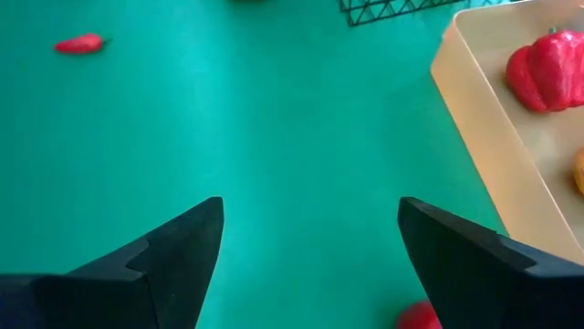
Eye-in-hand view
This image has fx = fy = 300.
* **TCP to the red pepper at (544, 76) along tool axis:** 21cm.
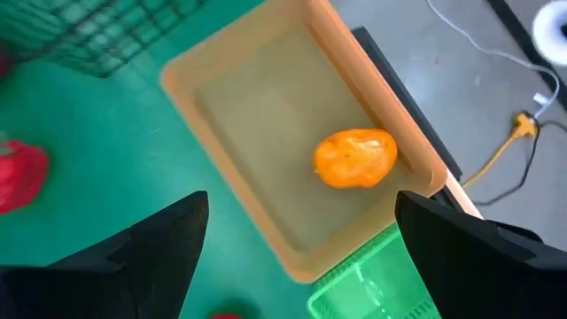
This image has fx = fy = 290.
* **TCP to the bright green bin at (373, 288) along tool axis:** 16cm.
